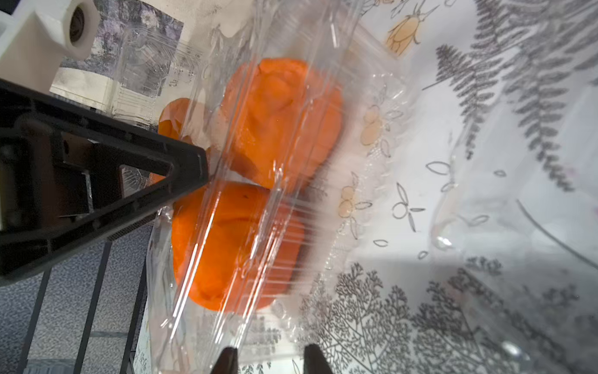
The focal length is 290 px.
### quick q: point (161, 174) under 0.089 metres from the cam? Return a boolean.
False

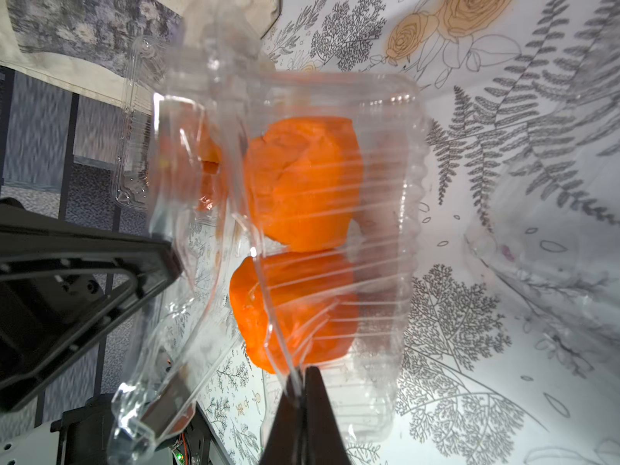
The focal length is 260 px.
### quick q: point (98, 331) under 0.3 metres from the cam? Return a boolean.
True

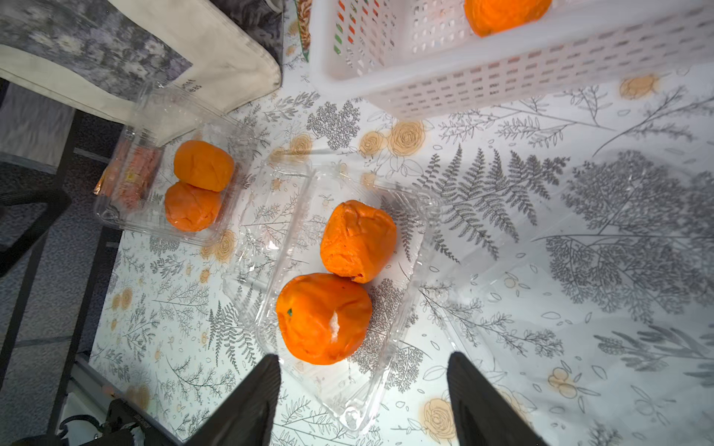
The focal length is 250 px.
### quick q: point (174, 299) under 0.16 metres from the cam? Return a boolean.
False

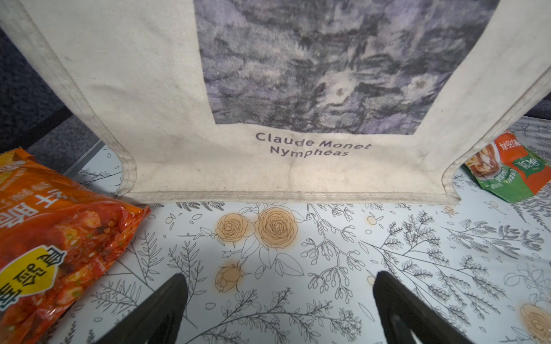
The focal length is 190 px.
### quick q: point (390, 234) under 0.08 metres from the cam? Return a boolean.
False

